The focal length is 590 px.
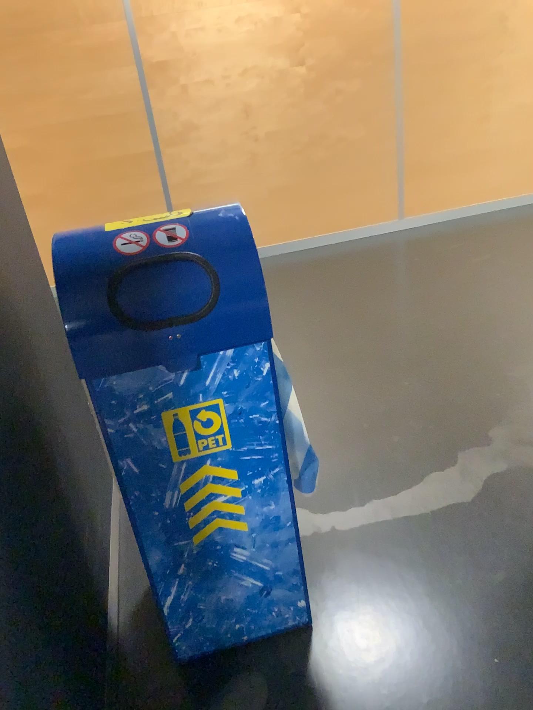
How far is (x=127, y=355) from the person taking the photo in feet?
3.66

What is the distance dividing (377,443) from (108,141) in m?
2.63

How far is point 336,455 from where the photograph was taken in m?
2.14

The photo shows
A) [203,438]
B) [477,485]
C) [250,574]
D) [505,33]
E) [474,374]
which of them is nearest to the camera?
[203,438]

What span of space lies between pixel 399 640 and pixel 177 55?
3363mm

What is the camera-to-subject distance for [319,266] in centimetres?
391

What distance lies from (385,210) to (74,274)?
3521mm

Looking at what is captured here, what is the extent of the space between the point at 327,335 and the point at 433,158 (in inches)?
77.0

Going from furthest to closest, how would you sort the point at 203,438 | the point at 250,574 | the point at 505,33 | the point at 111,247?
the point at 505,33 > the point at 250,574 > the point at 203,438 > the point at 111,247

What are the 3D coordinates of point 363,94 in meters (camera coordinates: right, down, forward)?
(0.65, -1.67, 3.89)

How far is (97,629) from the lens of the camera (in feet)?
4.50

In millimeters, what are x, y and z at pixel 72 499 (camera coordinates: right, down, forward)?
(-451, 356, 1381)

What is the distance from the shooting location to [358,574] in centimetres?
167

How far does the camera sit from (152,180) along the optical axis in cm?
384

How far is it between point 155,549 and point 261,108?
3.16 m

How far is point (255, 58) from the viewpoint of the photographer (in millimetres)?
3660

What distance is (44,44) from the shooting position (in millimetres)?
3395

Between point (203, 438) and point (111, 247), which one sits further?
point (203, 438)

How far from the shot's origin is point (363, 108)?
12.9 ft

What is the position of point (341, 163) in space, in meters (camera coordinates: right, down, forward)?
(0.52, -1.26, 4.06)

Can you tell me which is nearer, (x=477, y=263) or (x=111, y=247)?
(x=111, y=247)

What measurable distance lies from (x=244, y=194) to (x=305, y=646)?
311 cm

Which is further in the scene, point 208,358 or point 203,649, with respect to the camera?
point 203,649
